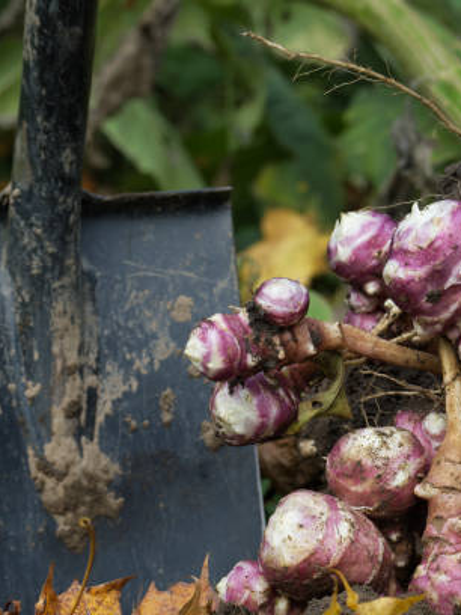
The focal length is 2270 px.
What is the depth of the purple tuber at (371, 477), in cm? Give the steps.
Edges: (325, 463), (429, 463)
Real span ≈ 5.0 cm
Span in pixels = 429 − 325 = 104 px
Distance = focal length × real span ÷ span in pixels = 2270 × 5.0 ÷ 104 = 109.1 cm
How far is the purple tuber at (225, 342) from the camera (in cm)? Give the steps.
Edges: (183, 353), (255, 353)
Real span ≈ 3.3 cm
Span in pixels = 255 − 183 = 72 px
Distance = focal length × real span ÷ span in pixels = 2270 × 3.3 ÷ 72 = 104.0 cm
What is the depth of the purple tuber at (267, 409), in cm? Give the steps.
Edges: (210, 400), (310, 378)
Real span ≈ 4.9 cm
Span in pixels = √((310 − 210)² + (400 − 378)²) = 102 px
Distance = focal length × real span ÷ span in pixels = 2270 × 4.9 ÷ 102 = 109.0 cm
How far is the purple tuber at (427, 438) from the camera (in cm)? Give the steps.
Edges: (429, 412), (429, 465)
Real span ≈ 2.6 cm
Span in pixels = 465 − 412 = 53 px
Distance = focal length × real span ÷ span in pixels = 2270 × 2.6 ÷ 53 = 111.4 cm
